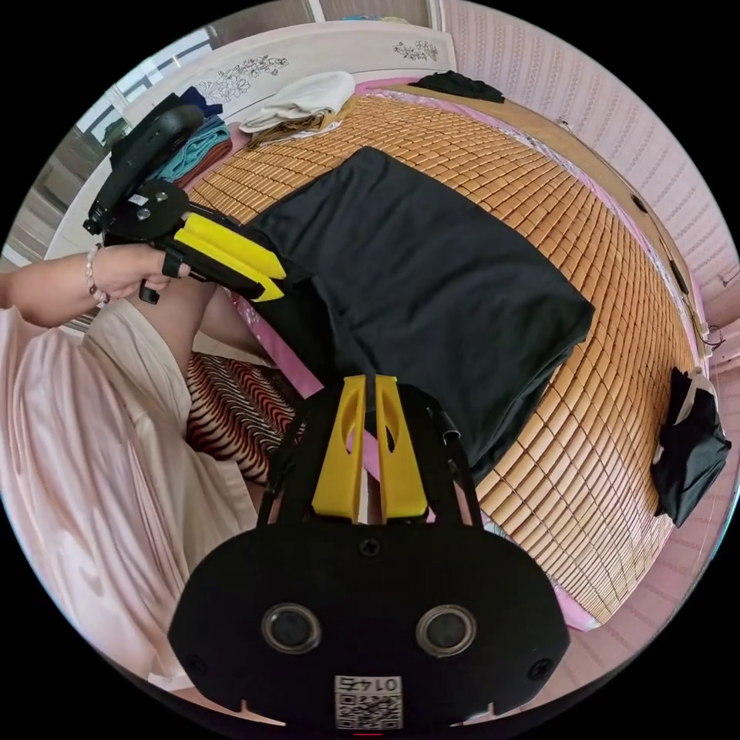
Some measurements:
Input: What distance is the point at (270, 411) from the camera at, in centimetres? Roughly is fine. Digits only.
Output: 42
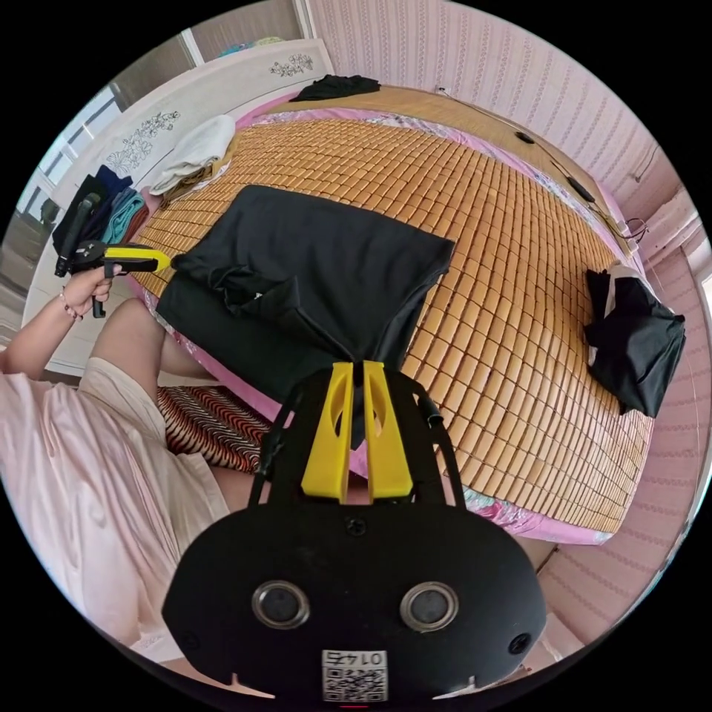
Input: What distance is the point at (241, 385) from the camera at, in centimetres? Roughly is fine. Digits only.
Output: 38
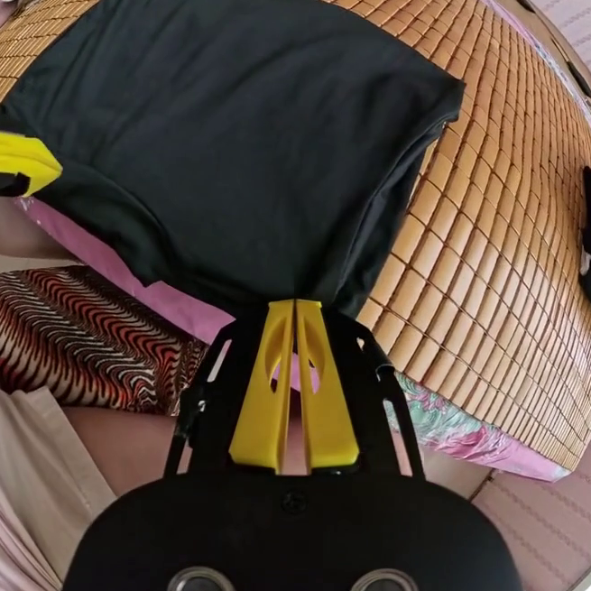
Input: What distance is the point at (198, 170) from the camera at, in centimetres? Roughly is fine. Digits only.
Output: 20
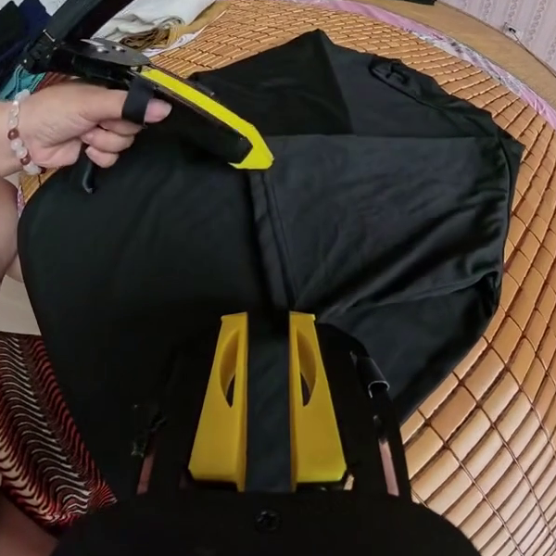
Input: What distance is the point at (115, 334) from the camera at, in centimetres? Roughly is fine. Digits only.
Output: 23
